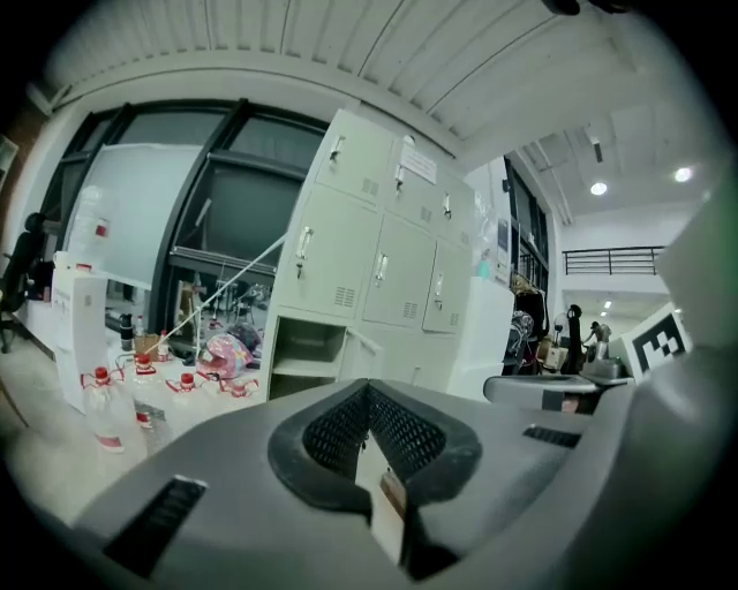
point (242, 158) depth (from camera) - 0.930 meters.
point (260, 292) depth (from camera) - 1.249 meters.
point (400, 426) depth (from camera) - 0.069 meters.
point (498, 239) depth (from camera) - 1.743 meters.
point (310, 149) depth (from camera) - 1.258 meters.
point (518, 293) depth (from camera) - 2.046 meters.
